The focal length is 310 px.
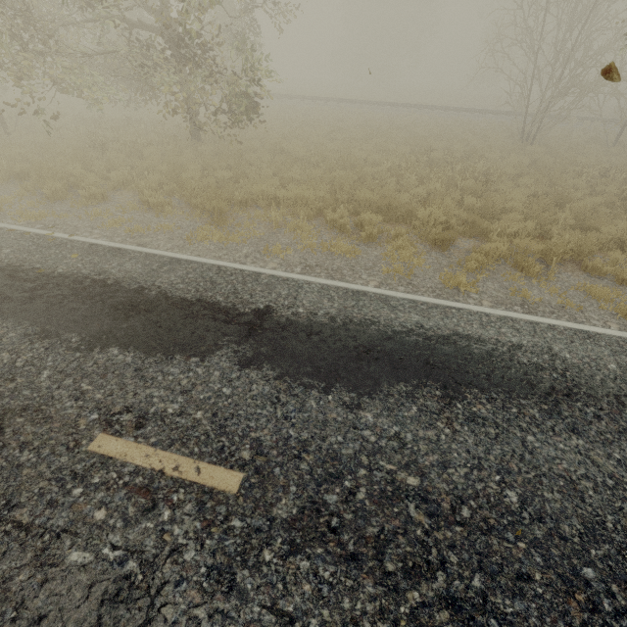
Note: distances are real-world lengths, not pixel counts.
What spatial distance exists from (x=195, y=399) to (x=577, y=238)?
8.67 metres

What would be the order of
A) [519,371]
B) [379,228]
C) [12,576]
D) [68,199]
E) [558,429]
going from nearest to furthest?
[12,576] < [558,429] < [519,371] < [379,228] < [68,199]

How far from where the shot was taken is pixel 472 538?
2527mm

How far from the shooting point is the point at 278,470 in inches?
113

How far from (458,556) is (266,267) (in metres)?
5.03

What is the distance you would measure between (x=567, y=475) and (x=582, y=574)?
0.83m

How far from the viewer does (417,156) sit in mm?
12523

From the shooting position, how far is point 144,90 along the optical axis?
14.5 m

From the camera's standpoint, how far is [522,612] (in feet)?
7.20

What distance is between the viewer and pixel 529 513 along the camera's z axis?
2693mm

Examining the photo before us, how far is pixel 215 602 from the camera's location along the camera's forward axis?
2.17 meters

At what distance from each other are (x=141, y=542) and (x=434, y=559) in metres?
2.25

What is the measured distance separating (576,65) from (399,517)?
2112 cm

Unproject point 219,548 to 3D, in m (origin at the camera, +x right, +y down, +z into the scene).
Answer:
(-0.72, 1.80, 2.40)

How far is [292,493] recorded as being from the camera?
107 inches

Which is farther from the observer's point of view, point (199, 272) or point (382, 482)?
point (199, 272)

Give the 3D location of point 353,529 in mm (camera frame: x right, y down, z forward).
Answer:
(321, 1747, 2535)

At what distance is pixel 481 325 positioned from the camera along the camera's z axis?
4797 millimetres

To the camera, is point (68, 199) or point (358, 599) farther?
point (68, 199)

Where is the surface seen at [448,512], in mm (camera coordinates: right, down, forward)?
(1146, 1695, 2666)

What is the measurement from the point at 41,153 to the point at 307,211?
10.9 meters

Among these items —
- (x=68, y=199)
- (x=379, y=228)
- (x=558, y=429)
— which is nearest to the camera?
(x=558, y=429)

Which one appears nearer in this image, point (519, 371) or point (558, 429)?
point (558, 429)
